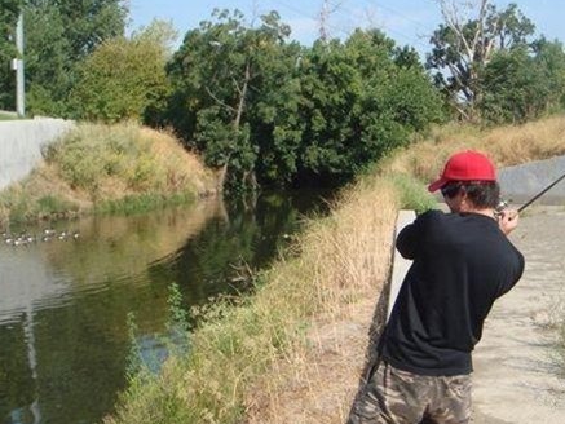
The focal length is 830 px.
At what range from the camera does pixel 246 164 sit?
38.1 metres

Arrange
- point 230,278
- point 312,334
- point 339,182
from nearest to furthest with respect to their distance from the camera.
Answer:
point 312,334
point 230,278
point 339,182

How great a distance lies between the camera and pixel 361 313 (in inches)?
347

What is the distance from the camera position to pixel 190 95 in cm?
3850

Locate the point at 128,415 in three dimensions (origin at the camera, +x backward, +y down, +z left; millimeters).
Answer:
(-7390, 1818, 1374)

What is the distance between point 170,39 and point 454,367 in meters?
51.9

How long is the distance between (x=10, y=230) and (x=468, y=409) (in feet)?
72.7

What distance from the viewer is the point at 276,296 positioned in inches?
393

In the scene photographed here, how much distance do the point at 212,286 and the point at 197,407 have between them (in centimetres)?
829

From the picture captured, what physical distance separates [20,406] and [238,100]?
30.3m

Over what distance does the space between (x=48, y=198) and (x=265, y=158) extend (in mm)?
13724

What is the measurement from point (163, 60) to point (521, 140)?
23297mm

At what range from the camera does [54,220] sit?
26785mm

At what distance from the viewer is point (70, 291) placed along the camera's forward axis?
48.2 feet

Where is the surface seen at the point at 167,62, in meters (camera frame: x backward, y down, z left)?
(-40.63, -7.29, 5.62)

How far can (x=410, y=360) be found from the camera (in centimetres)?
343

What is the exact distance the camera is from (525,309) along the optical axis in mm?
8310

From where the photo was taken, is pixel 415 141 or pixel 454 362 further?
pixel 415 141

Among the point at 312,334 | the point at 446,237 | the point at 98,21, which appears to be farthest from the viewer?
the point at 98,21

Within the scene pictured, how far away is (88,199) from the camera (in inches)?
1171

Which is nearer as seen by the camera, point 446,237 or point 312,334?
point 446,237

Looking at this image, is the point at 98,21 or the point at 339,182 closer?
the point at 339,182

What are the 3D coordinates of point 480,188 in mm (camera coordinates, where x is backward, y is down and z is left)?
(-3512, -101, -833)
